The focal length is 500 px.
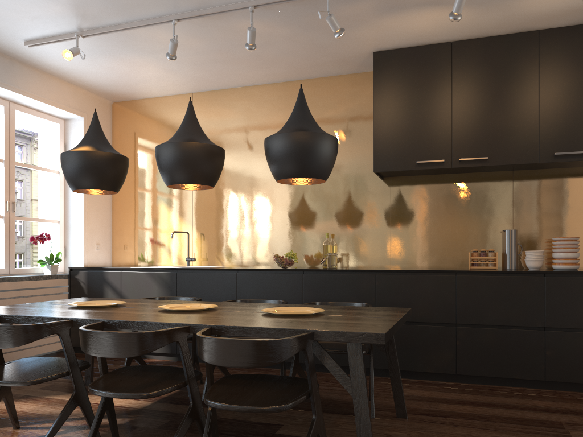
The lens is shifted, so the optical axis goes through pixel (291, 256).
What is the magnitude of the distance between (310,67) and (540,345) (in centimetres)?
314

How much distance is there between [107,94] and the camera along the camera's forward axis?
5.55 m

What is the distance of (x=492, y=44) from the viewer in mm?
4073

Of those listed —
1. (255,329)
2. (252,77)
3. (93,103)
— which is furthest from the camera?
(93,103)

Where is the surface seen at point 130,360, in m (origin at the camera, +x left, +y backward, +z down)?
(1.22, -3.81, 0.79)

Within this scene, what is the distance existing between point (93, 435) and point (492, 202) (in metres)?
3.71

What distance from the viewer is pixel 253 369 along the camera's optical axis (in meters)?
4.46

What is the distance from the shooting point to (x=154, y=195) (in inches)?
223

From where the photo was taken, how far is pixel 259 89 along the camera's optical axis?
5248 millimetres

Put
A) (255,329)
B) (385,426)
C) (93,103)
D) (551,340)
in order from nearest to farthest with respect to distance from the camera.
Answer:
(255,329) → (385,426) → (551,340) → (93,103)

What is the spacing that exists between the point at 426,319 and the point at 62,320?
105 inches

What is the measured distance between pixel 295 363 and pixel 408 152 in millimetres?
2086

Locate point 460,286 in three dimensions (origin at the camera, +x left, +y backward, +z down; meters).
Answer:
(-1.32, -3.93, 0.24)

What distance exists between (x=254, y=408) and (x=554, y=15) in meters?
3.63

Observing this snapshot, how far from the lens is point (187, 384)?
7.78 ft

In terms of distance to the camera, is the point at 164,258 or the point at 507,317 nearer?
the point at 507,317

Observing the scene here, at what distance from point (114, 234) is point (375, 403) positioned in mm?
3787

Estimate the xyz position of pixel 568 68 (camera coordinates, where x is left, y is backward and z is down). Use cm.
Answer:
(-214, -389, -145)

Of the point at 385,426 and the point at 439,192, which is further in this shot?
the point at 439,192

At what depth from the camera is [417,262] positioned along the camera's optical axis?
473 cm

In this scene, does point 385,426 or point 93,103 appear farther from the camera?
point 93,103

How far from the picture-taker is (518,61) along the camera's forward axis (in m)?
4.01

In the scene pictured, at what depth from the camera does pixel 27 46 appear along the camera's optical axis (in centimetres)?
430
